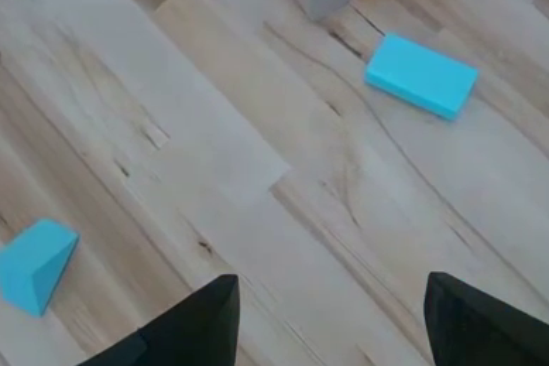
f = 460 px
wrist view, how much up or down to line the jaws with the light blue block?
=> Up 0.039 m
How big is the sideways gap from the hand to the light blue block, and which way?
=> Right 0.066 m
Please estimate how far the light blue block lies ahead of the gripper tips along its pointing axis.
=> 0.188 m
